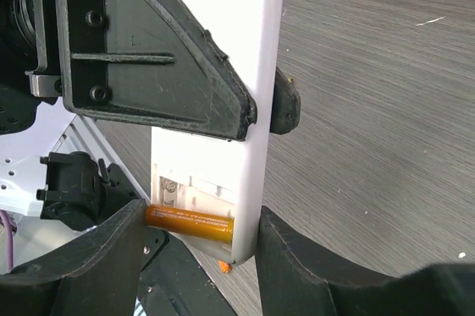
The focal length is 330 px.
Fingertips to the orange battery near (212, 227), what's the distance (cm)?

~2.5 cm

